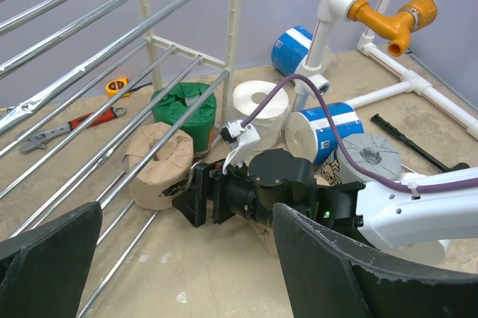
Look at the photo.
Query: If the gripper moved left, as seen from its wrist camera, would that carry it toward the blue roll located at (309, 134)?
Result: no
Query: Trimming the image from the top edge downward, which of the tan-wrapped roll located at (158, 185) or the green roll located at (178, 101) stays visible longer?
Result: the tan-wrapped roll
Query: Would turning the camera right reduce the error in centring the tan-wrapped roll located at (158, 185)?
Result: no
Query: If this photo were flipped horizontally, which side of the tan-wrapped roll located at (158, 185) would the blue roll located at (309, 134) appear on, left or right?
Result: left
